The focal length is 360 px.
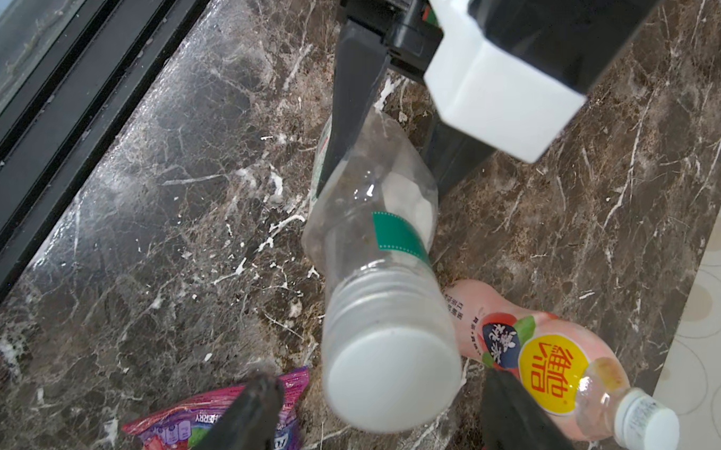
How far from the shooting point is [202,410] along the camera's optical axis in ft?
0.99

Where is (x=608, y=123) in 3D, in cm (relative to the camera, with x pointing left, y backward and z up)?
(-32.3, -43.3, 12.4)

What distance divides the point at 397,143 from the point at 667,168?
0.52m

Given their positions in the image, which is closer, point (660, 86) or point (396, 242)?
point (396, 242)

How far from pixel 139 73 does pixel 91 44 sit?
1.41 inches

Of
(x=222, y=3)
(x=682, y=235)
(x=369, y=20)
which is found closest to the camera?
(x=369, y=20)

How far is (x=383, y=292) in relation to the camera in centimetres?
10.7

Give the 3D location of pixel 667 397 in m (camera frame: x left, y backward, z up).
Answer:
(-0.456, -0.523, -0.236)

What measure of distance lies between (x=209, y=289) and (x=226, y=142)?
117mm

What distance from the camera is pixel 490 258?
1.309 feet

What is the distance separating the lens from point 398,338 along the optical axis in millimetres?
96

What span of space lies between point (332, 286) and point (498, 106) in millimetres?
74

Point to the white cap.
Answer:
(393, 383)

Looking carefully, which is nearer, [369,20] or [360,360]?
[360,360]

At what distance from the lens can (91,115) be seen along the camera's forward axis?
0.924 feet

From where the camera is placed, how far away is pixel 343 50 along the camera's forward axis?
0.14 m

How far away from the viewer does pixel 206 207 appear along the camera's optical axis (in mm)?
309

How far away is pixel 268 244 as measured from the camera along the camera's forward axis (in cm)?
32.7
